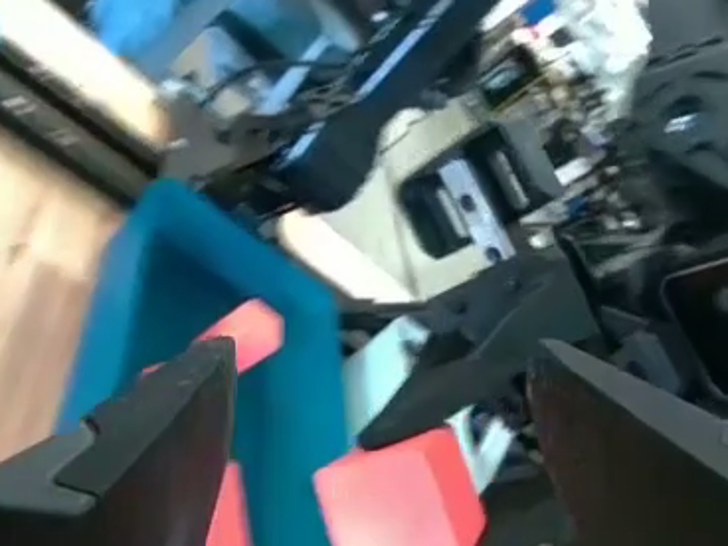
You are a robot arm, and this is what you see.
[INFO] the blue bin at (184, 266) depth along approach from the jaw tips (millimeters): 377
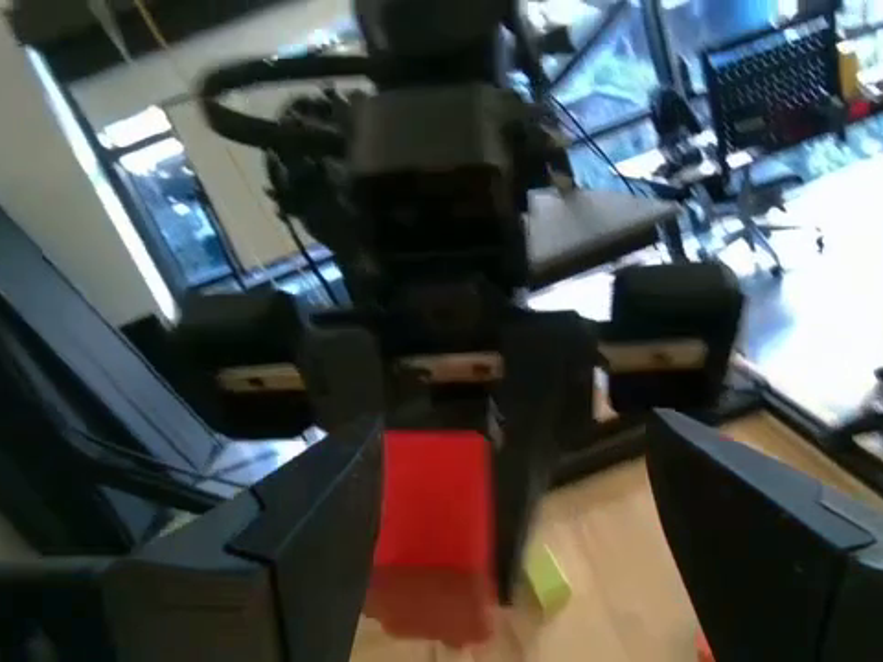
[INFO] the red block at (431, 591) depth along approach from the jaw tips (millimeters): 6
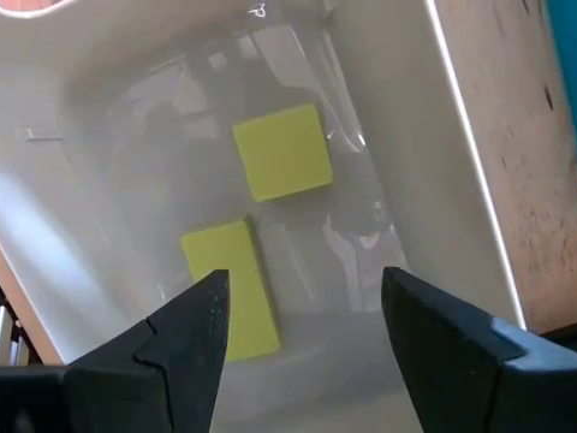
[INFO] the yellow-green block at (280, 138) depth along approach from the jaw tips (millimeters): 55
